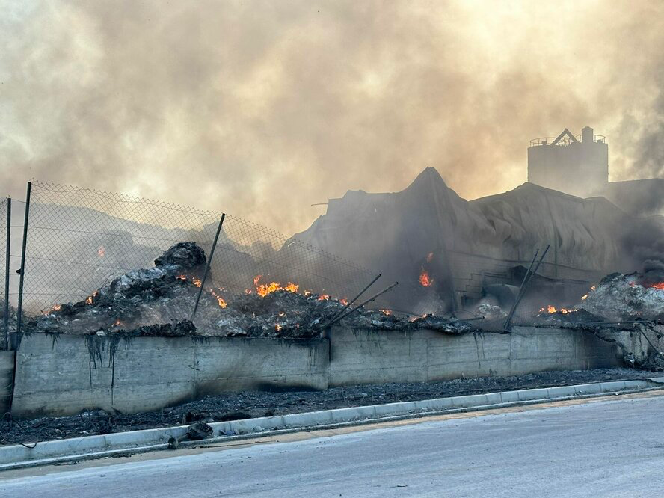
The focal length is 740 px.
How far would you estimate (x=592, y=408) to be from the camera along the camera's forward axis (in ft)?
37.2

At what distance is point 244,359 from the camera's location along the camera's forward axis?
1132 centimetres

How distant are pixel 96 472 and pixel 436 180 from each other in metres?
20.5

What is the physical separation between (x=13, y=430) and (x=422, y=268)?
1867 cm

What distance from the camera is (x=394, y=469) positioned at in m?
6.57

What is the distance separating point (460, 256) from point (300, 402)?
1642cm

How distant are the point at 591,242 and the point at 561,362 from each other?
60.5 feet

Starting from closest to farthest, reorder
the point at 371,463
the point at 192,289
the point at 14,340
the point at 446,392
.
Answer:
the point at 371,463, the point at 14,340, the point at 446,392, the point at 192,289

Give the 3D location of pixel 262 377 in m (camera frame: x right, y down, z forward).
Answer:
(-1.09, 2.00, 11.50)

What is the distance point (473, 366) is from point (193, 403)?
642 centimetres

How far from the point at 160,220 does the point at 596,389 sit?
921 centimetres

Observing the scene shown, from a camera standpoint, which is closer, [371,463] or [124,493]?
[124,493]

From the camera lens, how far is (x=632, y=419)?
974 centimetres

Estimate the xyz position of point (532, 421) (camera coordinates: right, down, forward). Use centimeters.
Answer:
(269, 231, 989)

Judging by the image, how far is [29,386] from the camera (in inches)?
357

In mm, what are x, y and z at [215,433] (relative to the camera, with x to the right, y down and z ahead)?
(-1399, 2218, 8883)

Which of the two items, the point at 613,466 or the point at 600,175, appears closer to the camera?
the point at 613,466

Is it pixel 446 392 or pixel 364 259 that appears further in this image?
pixel 364 259

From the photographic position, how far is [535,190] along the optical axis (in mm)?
31281

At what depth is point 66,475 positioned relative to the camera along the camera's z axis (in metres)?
6.68

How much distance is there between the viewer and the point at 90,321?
13531 millimetres

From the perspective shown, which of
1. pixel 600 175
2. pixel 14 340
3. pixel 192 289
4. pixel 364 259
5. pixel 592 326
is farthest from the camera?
pixel 600 175

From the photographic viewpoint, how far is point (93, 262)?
16719 millimetres
